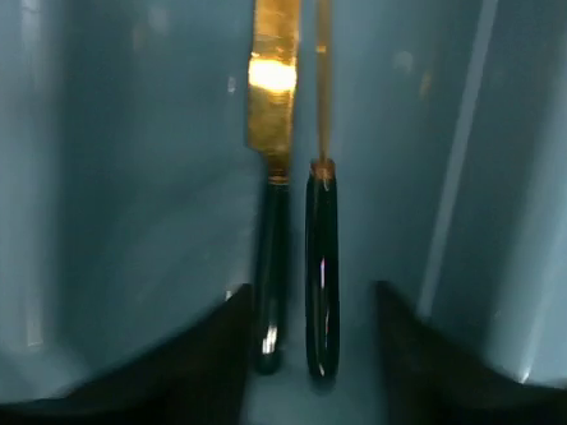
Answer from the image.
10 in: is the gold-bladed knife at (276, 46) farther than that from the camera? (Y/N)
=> N.
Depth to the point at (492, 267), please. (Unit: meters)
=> 0.124 m.
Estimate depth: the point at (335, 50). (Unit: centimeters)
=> 18.3 cm.
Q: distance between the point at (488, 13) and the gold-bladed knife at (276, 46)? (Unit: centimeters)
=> 7.5 cm.
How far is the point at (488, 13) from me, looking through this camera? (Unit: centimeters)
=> 13.5 cm.
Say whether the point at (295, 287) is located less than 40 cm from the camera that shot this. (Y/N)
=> Y.
